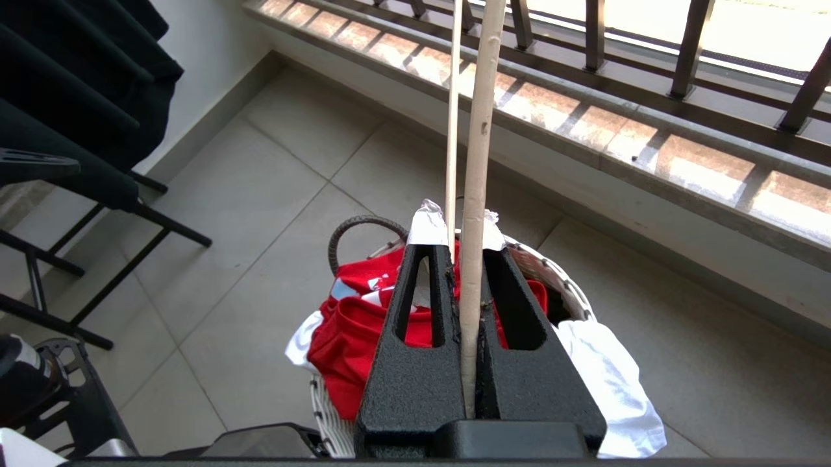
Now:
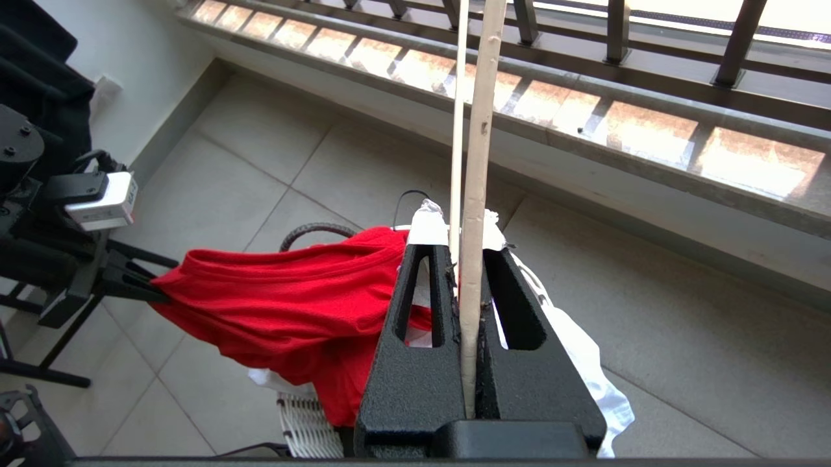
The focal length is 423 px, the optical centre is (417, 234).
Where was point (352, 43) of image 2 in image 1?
[414, 51]
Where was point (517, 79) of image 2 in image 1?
[575, 103]
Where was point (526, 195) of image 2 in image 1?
[564, 217]
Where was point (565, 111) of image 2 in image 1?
[621, 138]
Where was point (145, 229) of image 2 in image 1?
[182, 205]
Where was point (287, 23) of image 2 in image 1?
[351, 24]
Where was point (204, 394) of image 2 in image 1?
[223, 371]
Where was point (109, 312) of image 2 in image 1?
[139, 281]
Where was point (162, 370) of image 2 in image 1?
[184, 342]
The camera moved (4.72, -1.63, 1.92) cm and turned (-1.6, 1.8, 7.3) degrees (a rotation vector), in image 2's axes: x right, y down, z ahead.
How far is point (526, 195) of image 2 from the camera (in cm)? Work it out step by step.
In image 1: (564, 217)
Lens distortion: small
With the camera's turn undone = (564, 217) rotated by (1.6, -1.8, -7.3) degrees = (546, 188)
Shift in x = 546 - 526 = 20 px
Pixels from centre = 546 - 417 = 129 px
Depth = (focal length * move right - pixels from centre * move ahead) / shift = (423 * 4.72 - 129 * 1.92) / 20 = (1996.56 - 247.68) / 20 = 1748.88 / 20 = 87.4 cm
